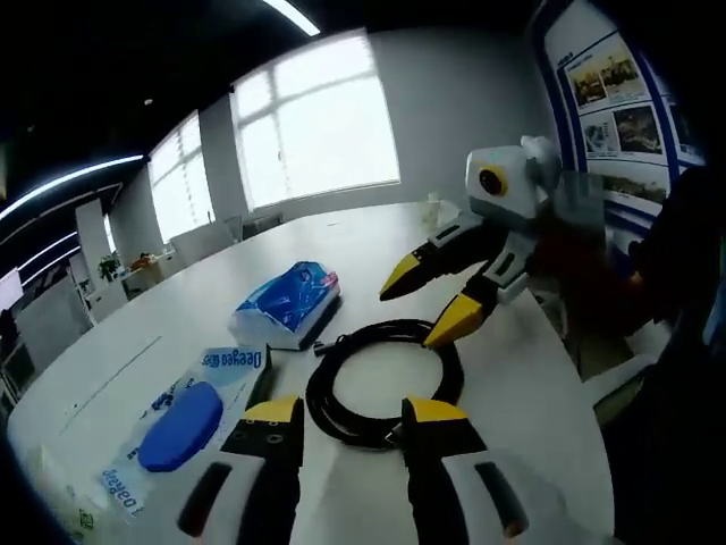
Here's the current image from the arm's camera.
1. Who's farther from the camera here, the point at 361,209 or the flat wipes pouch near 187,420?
point at 361,209
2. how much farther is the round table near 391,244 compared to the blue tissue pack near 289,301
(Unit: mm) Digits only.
295
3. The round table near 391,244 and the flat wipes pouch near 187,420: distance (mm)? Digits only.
529
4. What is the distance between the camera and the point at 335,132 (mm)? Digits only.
1959
